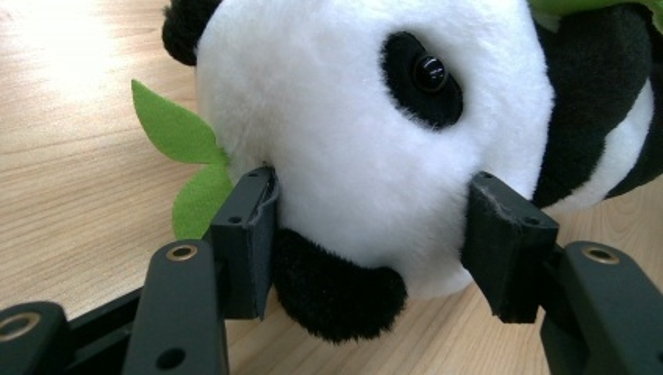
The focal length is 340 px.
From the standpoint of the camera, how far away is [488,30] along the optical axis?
94mm

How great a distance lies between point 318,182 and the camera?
0.099 m

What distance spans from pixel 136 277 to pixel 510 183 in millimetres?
124

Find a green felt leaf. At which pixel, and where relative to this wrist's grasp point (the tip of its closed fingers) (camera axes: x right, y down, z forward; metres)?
[177, 132], offset (-0.057, -0.025, -0.009)

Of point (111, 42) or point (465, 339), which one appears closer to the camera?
point (465, 339)

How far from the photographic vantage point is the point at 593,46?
103mm

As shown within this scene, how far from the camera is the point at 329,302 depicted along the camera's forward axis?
100 millimetres

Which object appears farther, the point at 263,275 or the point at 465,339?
the point at 465,339

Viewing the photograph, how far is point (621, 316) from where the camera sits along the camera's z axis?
0.049 meters

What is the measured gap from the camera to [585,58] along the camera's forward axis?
103mm

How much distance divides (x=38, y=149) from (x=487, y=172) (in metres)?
0.163

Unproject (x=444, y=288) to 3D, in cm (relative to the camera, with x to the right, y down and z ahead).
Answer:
(3.3, 3.0, 10.0)

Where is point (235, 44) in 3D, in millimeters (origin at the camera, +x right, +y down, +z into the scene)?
(-30, -45, 107)

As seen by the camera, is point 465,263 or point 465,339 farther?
point 465,339

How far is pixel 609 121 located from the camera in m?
0.107

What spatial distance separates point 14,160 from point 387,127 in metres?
0.139

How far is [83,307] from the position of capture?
0.349 ft

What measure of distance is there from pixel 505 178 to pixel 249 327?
97 millimetres
